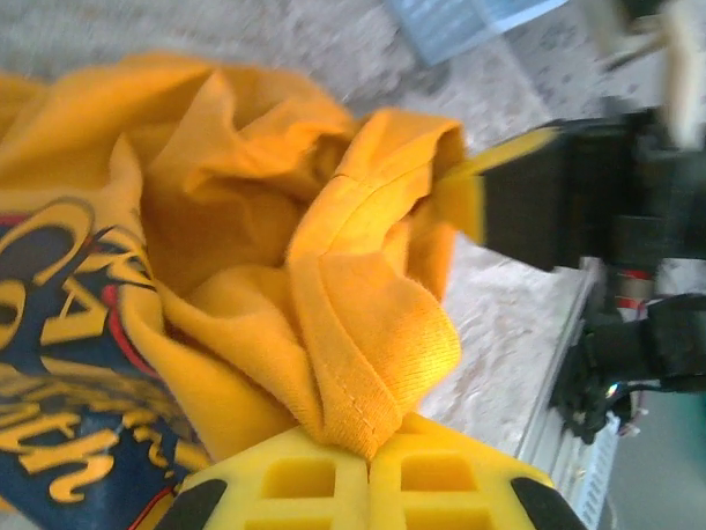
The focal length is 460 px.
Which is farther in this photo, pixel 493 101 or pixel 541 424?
pixel 493 101

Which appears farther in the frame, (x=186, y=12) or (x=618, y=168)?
(x=186, y=12)

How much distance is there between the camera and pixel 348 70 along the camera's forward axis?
388 millimetres

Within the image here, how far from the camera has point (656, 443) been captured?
1.815 ft

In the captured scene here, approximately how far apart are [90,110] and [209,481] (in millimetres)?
175

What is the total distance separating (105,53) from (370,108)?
0.672 feet

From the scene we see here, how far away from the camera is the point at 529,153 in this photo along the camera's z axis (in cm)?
18.7

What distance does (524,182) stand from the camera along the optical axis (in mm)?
192

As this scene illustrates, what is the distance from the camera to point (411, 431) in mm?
78

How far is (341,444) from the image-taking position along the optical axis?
0.237 ft

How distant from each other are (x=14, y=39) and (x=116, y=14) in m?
0.061

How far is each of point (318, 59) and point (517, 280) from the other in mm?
283

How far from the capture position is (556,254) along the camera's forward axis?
200mm

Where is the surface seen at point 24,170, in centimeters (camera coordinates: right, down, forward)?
(-12.6, -3.6, 17.4)

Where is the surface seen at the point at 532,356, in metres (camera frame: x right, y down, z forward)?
(0.176, 0.090, 0.441)

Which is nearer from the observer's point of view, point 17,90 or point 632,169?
point 632,169

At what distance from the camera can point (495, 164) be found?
0.196 metres

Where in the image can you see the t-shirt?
(365, 319)
